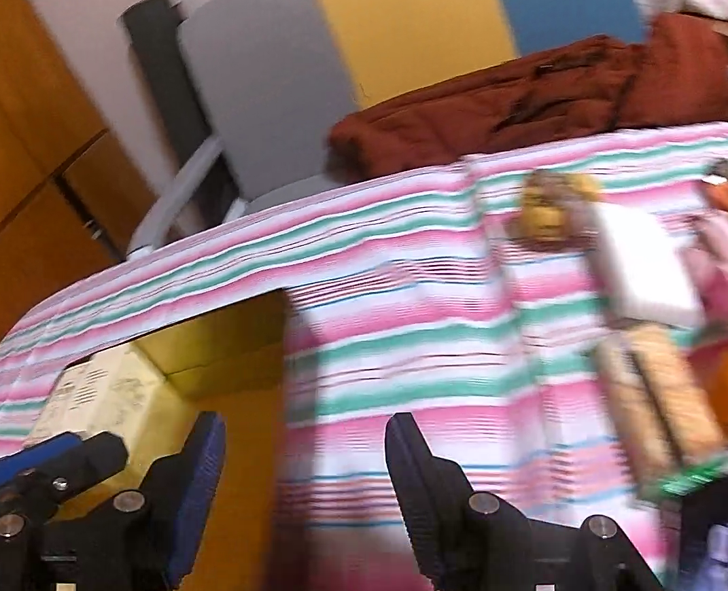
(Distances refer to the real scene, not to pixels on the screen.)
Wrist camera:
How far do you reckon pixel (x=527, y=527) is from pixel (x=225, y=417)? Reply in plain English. The distance is about 10.6 inches.
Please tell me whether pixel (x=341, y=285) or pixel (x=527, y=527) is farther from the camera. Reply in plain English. Pixel (x=341, y=285) is further away.
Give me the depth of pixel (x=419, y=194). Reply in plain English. Pixel (x=419, y=194) sits about 16.5 inches away.
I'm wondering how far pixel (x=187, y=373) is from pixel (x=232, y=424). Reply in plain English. It comes to 3.5 inches.
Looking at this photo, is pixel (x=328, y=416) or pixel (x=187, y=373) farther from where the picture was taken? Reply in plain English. Pixel (x=187, y=373) is further.
